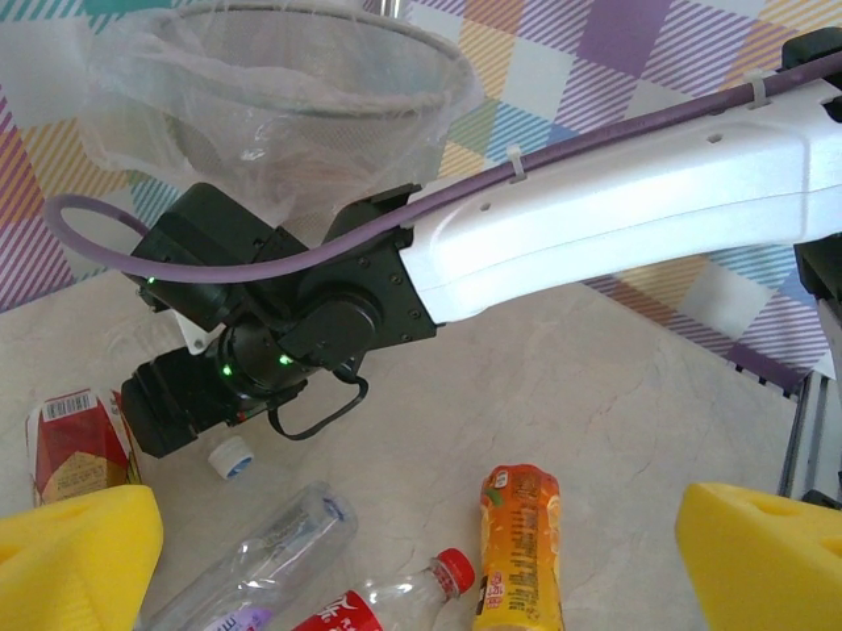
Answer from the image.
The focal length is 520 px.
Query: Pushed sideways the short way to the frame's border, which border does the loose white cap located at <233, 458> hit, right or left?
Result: Left
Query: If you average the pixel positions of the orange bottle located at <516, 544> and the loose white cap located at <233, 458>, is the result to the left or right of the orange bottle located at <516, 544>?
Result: Left
